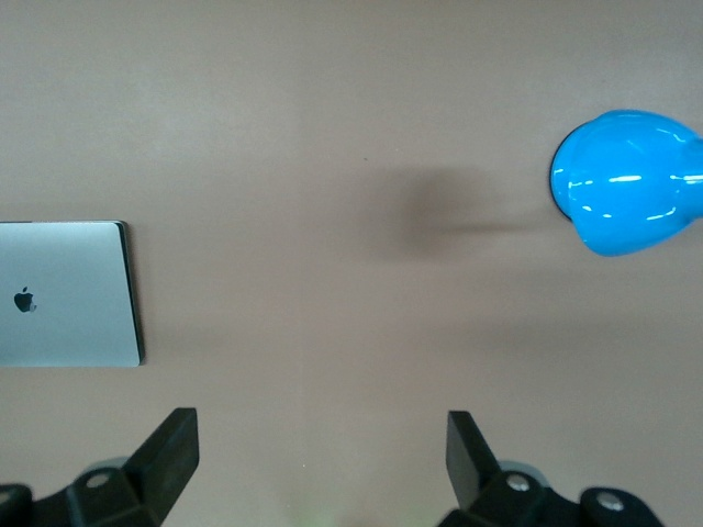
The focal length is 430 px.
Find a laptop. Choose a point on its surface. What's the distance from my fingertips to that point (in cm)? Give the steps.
Where the fingertips would meet: pixel (326, 419), depth ≈ 16.4 cm
Laptop: pixel (67, 295), depth ≈ 59.2 cm
Ahead = object depth - fingertip depth = 59.2 - 16.4 = 42.8 cm
Right of the fingertips ≈ -39.2 cm
Down from the fingertips ≈ -1.7 cm
Distance = √(ahead² + right² + down²) = √(42.8² + (-39.2)² + (-1.7)²) = 58.1 cm
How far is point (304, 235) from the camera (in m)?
0.576
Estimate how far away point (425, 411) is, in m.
0.626
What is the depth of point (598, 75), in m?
0.525
